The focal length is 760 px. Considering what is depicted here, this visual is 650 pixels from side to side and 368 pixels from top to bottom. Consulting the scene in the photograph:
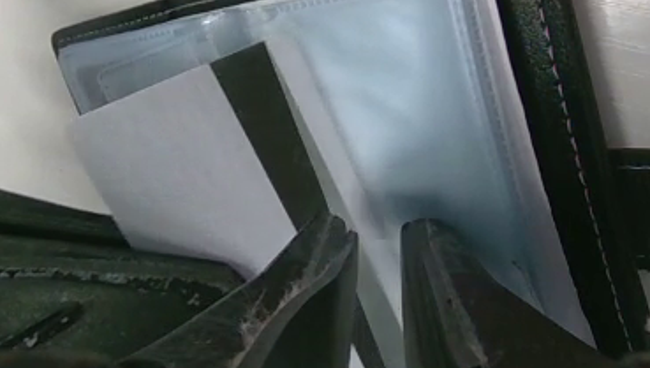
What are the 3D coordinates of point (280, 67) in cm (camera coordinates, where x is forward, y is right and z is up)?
(15.5, -0.9, 2.4)

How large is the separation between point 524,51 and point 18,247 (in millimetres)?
112

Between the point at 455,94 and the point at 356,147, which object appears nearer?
the point at 455,94

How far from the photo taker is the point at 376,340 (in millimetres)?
171

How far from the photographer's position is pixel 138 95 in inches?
6.48

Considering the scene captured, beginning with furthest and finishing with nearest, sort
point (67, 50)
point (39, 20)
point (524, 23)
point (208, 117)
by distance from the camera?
point (39, 20), point (67, 50), point (208, 117), point (524, 23)

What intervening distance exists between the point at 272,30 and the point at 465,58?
46mm

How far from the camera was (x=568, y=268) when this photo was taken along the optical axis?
0.415 feet

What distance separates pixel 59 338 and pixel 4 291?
0.051 feet

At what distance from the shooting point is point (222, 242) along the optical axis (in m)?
0.173

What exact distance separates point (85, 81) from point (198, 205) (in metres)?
0.059

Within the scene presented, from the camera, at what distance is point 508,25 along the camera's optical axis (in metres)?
0.114

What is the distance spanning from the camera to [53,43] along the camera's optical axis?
21.5 centimetres

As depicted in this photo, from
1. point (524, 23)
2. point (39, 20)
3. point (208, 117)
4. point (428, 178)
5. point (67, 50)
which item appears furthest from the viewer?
point (39, 20)

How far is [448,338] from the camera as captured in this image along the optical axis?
8.5 cm

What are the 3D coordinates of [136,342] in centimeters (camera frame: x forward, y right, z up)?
(17.2, -4.0, -3.4)

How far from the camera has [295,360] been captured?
0.280 ft

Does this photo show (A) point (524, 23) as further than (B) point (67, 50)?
No

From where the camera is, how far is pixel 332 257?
0.120 m

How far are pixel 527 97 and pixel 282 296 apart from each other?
5.0 cm

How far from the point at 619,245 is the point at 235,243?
0.086 meters

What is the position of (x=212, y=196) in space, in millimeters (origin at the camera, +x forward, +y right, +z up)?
(169, -24, -2)
